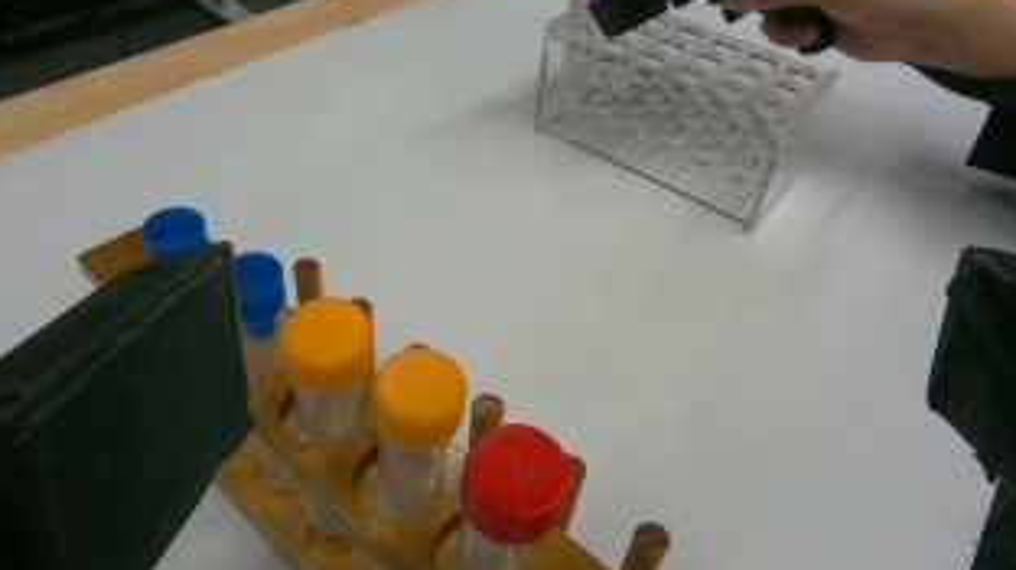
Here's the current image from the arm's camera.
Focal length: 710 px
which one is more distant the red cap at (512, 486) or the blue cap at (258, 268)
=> blue cap
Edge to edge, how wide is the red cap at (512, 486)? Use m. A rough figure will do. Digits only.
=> 0.02
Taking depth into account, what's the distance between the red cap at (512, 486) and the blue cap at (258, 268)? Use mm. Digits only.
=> 93
